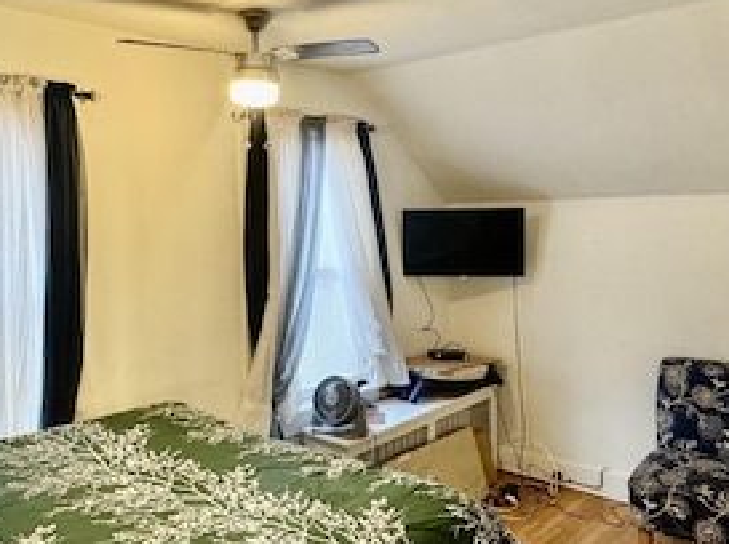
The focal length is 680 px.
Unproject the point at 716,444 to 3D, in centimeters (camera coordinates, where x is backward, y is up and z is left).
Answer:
(-358, -80, -170)

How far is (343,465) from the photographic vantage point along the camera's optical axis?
7.25ft

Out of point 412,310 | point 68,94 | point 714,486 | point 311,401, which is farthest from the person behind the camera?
point 412,310

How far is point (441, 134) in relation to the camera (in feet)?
13.4

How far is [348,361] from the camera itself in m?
4.01

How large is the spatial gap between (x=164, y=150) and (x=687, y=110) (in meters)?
2.46

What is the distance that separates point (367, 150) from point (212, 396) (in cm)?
166

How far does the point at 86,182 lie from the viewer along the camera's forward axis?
280 centimetres

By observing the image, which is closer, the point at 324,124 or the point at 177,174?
the point at 177,174

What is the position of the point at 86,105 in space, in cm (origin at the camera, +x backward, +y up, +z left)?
(-280, 73, 121)

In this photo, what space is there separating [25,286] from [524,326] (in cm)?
296

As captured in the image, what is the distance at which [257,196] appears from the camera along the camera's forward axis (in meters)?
3.41

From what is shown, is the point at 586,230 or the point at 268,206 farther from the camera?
the point at 586,230

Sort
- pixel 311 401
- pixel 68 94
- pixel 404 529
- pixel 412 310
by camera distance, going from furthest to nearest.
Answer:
pixel 412 310 → pixel 311 401 → pixel 68 94 → pixel 404 529

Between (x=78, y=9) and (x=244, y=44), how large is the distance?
84cm

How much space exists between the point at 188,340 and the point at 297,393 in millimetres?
718

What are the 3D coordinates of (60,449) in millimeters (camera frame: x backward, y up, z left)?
(-2354, -586, 1046)

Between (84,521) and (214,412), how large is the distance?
1.55 m

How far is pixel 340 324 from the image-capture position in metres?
3.99

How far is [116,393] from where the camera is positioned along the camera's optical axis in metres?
3.00

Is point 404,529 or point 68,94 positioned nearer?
point 404,529

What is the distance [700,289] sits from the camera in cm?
377

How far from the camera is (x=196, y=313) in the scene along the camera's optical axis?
10.8 ft
